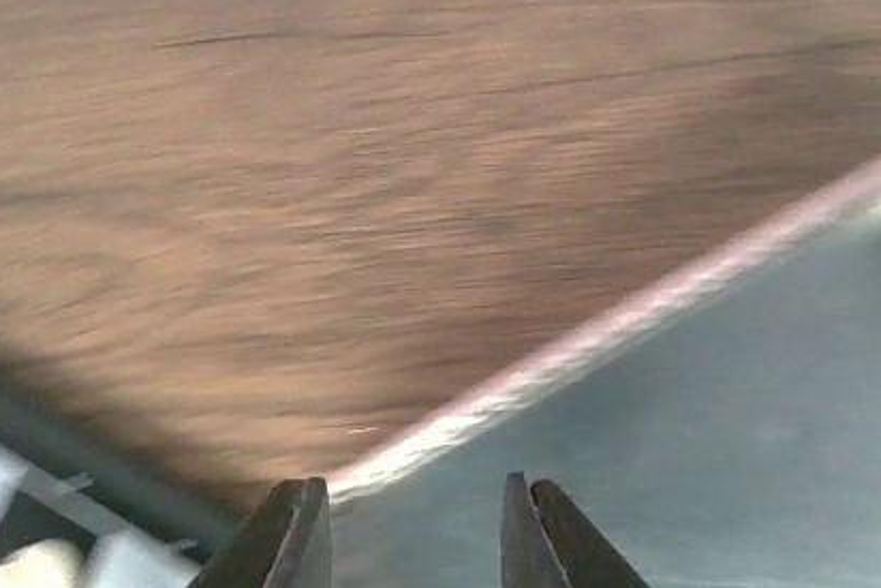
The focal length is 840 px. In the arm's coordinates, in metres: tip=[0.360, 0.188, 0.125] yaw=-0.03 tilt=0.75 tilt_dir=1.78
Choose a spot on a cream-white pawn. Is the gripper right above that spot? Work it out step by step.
Cream-white pawn: at (31, 584)
Going straight down, the gripper lands at: (513, 503)
Gap right in the picture ≈ -0.108 m
Gap up in the picture ≈ -0.019 m
Picture right, in the arm's axes = (cos(yaw), sin(yaw)) = (cos(-0.03), sin(-0.03)) = (1.000, -0.030)
Picture up, in the arm's axes = (-sin(yaw), cos(yaw)) = (0.030, 1.000)
Move = gap right × picture right + gap up × picture up = -0.108 × (1.000, -0.030) + (-0.019) × (0.030, 1.000) = (-0.109, -0.016) m
Target = tip + move = (0.360, 0.188) + (-0.109, -0.016) = (0.251, 0.172) m
Distance to move = √((-0.109)² + (-0.016)²) = 0.110 m
Lined up (within 0.02 m)? 0.110 ≥ 0.02, so no
